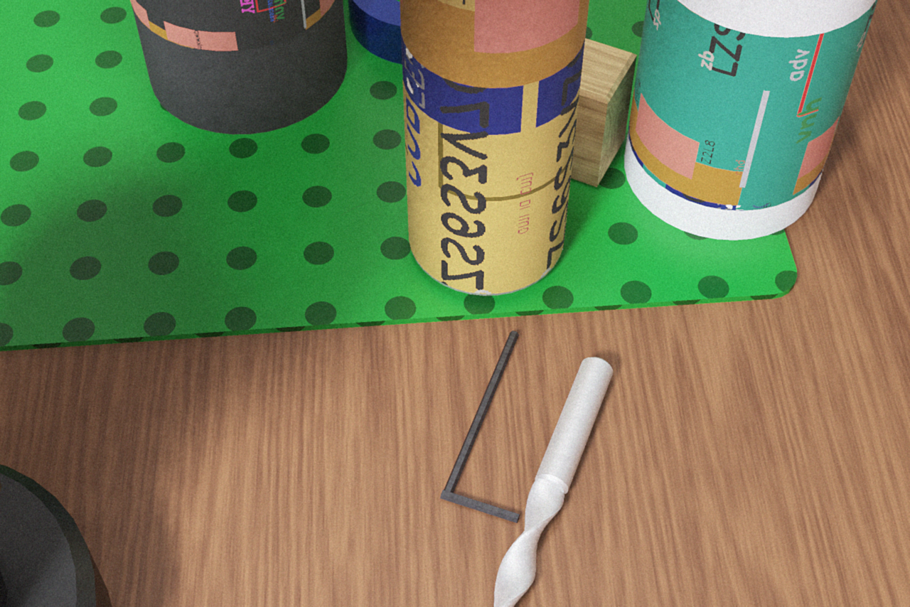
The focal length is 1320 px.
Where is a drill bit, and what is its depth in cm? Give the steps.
Position in the image: (553, 477)
Endpoints: (535, 477), (567, 490)
Span in the image = √((567 - 535)² + (490 - 477)²) = 35 px
Physical span ≈ 1.0 cm
Depth = focal length · physical span / span in the image = 1320 · 1.0 / 35 = 37.7 cm
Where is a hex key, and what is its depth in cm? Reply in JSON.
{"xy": [471, 439], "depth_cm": 40.4}
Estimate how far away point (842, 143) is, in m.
0.49
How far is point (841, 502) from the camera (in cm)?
39.4
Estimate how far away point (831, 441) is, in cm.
40.7
